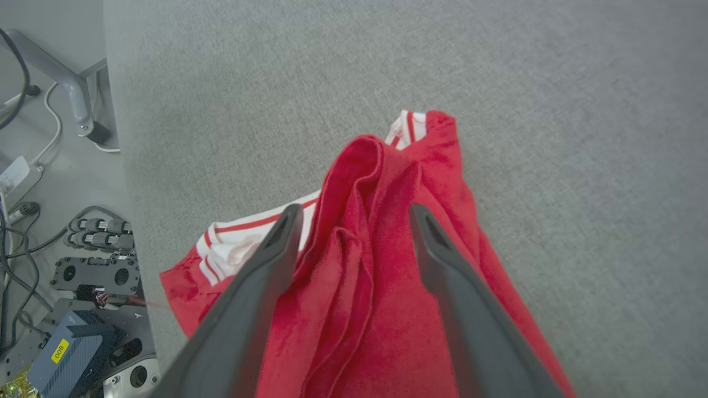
**Is it the case that the point at (644, 170) lies farther from the camera than the point at (345, 56)?**
no

**the garment @ (388, 309) or the point at (163, 359) nearer to camera
Tell me briefly.**
The garment @ (388, 309), it seems.

**So which is further, the point at (185, 136) or the point at (378, 320)? Answer in a sentence.**
It's the point at (185, 136).

